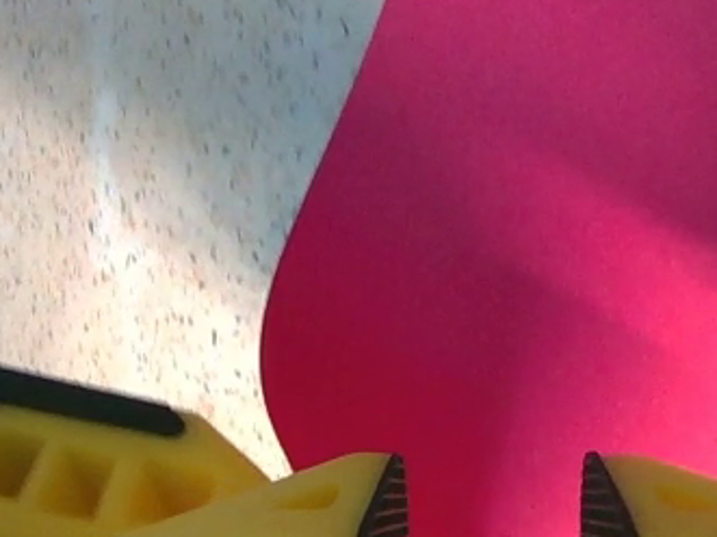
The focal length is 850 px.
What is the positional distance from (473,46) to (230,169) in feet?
0.286

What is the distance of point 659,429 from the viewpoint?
130 millimetres

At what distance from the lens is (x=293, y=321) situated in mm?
203

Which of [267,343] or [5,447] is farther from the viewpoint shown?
[267,343]

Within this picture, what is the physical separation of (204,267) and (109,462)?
0.359 feet

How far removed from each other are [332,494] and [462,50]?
86 mm

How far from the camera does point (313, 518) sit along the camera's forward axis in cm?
7.8

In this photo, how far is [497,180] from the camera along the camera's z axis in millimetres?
144

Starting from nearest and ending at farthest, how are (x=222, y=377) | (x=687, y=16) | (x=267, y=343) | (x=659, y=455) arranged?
(x=687, y=16), (x=659, y=455), (x=267, y=343), (x=222, y=377)

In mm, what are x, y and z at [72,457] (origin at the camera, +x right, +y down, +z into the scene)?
(-38, 25, 125)

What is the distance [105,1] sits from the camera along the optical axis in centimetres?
24.2

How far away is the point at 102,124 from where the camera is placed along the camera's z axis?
26.0 cm

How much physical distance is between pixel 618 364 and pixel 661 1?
57mm

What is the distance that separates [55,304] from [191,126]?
13.0cm

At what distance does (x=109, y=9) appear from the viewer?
0.793 ft

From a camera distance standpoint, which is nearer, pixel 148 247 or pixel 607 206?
pixel 607 206

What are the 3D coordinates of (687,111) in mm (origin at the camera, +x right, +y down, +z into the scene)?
(46, -22, 113)

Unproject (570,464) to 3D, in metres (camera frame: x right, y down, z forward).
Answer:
(0.036, 0.033, 0.144)

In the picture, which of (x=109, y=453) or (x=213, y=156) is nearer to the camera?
(x=109, y=453)

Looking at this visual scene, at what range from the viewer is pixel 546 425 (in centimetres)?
14.6

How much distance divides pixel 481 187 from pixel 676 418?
0.050m

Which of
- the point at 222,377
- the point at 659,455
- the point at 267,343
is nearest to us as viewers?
the point at 659,455

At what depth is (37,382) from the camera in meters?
0.134
